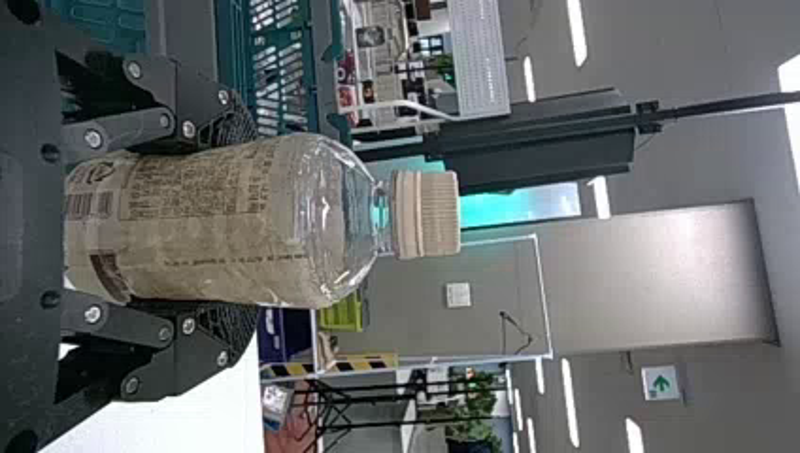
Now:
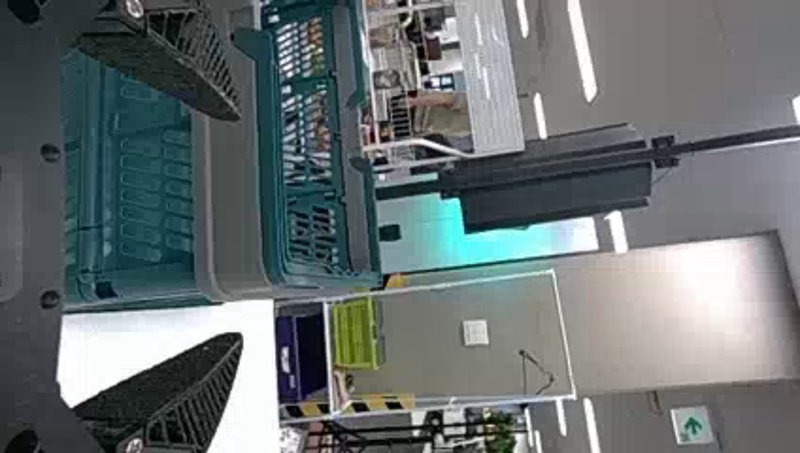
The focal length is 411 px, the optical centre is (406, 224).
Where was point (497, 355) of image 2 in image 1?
[477, 317]
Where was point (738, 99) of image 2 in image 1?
[726, 65]
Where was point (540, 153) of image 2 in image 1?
[527, 117]
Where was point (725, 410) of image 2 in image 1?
[691, 370]
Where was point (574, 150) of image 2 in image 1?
[560, 113]
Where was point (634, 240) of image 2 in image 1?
[617, 206]
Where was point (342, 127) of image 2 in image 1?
[317, 81]
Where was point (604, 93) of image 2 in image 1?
[594, 59]
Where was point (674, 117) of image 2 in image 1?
[662, 84]
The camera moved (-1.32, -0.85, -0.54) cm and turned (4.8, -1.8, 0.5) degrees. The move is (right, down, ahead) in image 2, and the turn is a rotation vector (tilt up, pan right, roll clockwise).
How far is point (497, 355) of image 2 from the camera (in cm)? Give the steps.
In image 1: (477, 317)
Lens distortion: small
Corrected for the turn = (477, 317) rotated by (-4.8, 1.8, -0.5) degrees = (493, 354)
Shift in x = 493 - 497 = -4 px, too small to triangulate
Depth by eye ≈ 212.3 cm
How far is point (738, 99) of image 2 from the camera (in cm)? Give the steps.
In image 1: (726, 65)
Lens distortion: small
Corrected for the turn = (726, 65) rotated by (-4.8, 1.8, -0.5) degrees = (736, 97)
Shift in x = 736 - 738 = -2 px, too small to triangulate
Depth by eye ≈ 226.7 cm
